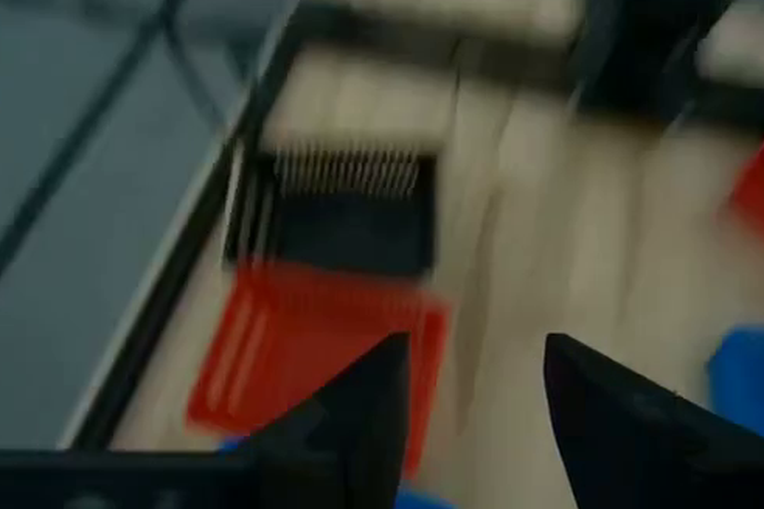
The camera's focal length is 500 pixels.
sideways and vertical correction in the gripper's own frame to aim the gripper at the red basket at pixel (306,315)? left 115 mm / down 110 mm
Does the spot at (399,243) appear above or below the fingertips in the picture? above
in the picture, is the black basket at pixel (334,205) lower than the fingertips no
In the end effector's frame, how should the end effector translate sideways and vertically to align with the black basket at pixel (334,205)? left 105 mm / down 40 mm
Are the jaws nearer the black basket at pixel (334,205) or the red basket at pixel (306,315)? the red basket
